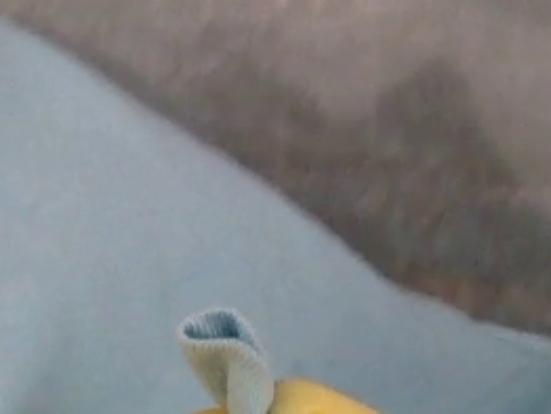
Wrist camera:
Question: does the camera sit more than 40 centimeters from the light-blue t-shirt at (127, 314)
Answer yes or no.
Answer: no

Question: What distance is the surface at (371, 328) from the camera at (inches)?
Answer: 9.1 inches

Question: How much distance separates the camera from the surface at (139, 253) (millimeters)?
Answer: 223 millimeters

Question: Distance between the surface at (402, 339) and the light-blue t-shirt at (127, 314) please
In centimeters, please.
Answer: 7.5 centimeters

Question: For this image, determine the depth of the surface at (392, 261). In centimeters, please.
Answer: 23.2 centimeters

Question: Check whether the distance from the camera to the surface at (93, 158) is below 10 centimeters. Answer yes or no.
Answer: no

